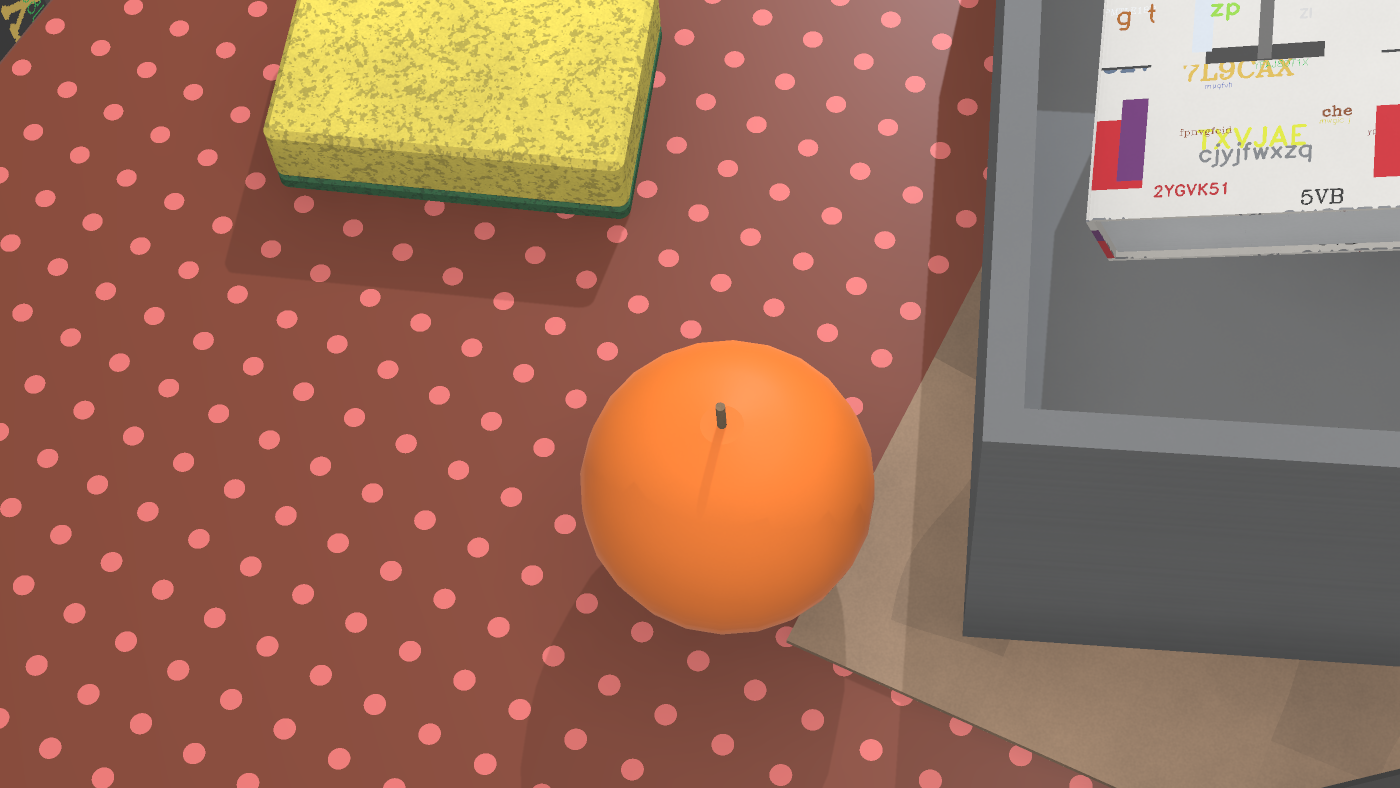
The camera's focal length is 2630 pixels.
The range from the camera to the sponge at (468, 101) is 79 cm.
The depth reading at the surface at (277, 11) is 84 cm.
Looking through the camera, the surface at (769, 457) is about 68 cm away.
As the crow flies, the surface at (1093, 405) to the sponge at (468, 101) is 21 cm.
